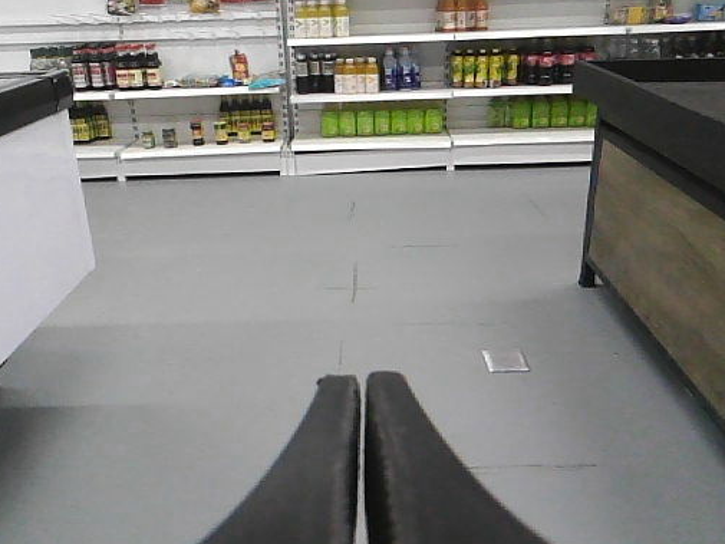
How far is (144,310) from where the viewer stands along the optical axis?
2437 millimetres

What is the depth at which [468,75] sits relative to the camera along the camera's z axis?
392.9 centimetres

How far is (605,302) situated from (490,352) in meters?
0.528

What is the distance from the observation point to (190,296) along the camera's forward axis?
253.5 centimetres

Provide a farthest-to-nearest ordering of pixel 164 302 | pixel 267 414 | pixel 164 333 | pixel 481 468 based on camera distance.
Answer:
pixel 164 302 > pixel 164 333 > pixel 267 414 > pixel 481 468

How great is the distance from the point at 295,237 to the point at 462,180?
45.15 inches

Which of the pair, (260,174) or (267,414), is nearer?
(267,414)

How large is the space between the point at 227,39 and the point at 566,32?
189.8 centimetres

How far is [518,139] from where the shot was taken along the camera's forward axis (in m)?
3.932

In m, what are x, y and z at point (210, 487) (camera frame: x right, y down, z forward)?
(-0.337, 0.476, 1.589)

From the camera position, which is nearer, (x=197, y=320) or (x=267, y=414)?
(x=267, y=414)

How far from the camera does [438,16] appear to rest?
3924 mm

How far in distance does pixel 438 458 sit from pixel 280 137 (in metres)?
4.186

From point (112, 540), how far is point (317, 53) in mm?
3135

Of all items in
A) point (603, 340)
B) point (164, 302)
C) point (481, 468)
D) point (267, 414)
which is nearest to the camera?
point (481, 468)

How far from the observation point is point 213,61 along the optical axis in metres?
4.143

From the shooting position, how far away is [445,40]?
4.061 meters

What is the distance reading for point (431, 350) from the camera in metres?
2.111

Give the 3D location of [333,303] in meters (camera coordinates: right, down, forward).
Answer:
(-0.100, 0.109, 2.433)

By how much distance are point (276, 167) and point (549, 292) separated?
202.1 cm

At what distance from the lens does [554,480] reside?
157.3 cm

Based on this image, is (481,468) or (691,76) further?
(691,76)

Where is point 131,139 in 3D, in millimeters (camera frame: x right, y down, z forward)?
(-1388, -794, 4239)
